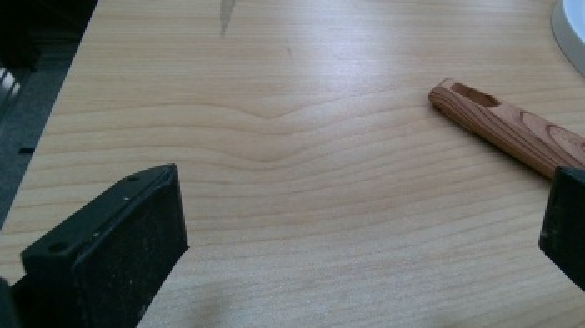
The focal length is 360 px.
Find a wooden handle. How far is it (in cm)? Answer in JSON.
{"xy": [537, 142], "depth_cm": 14.2}
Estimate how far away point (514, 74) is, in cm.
19.4
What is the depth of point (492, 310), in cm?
11.2
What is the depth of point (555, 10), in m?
0.23
